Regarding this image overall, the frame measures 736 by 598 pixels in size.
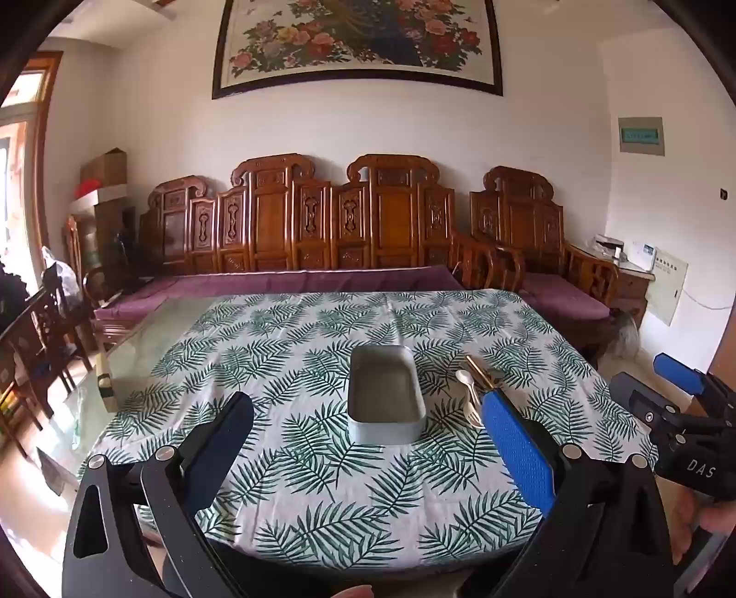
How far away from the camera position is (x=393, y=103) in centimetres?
128.4

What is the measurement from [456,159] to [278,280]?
47.89 inches

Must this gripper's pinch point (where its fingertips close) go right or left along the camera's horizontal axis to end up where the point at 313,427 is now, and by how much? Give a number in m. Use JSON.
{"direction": "left", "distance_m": 0.091}

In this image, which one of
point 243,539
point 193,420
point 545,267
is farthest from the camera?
point 545,267

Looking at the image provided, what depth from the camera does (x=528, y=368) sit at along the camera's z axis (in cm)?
56.9

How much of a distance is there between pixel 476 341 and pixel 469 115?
4.689ft

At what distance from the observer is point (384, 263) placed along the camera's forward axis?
155.6cm

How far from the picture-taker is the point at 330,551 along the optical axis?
9.79 inches

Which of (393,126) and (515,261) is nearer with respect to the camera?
(515,261)

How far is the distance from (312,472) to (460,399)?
0.297 m

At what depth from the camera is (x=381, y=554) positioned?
247 millimetres

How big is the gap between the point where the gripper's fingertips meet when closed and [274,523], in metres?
0.305

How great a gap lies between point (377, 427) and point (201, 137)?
6.226 ft

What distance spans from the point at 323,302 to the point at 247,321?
24.2 centimetres

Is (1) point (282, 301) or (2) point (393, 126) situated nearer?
(1) point (282, 301)

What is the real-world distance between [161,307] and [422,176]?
1435mm

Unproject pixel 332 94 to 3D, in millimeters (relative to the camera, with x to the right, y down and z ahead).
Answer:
(-199, -1252, 1253)

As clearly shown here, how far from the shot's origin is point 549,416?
43.3 cm

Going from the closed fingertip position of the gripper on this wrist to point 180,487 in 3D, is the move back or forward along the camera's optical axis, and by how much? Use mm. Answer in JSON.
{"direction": "back", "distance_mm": 76}

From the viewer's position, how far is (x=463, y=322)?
0.763m

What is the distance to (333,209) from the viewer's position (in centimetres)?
148.3

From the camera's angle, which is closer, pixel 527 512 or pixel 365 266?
pixel 527 512

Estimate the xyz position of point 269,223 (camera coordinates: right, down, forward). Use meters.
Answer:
(-0.560, -0.510, 1.492)

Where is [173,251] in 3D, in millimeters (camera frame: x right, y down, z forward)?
(-1270, -405, 1508)

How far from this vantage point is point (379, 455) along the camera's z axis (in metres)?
0.392

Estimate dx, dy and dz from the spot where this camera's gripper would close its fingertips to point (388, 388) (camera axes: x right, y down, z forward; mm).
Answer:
(39, 108, 397)

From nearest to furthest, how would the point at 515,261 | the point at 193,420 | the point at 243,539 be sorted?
the point at 243,539 → the point at 193,420 → the point at 515,261
